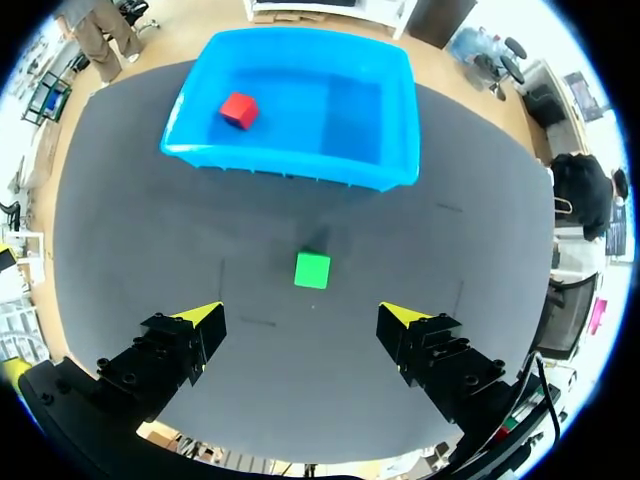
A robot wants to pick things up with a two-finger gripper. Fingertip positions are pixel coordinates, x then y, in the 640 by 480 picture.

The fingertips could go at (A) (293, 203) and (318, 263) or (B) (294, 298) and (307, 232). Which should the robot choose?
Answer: B

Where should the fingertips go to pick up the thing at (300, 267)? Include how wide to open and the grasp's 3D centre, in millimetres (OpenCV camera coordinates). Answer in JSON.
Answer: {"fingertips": [[285, 263], [336, 270]], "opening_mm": 52, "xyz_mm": [3, 35, 211]}

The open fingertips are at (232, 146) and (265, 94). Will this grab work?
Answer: Yes

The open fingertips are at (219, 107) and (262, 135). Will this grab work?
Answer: No

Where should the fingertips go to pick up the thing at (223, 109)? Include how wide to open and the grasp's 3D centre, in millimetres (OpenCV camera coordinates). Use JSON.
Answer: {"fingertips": [[231, 138], [258, 98]], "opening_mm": 61, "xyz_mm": [-73, -132, 209]}

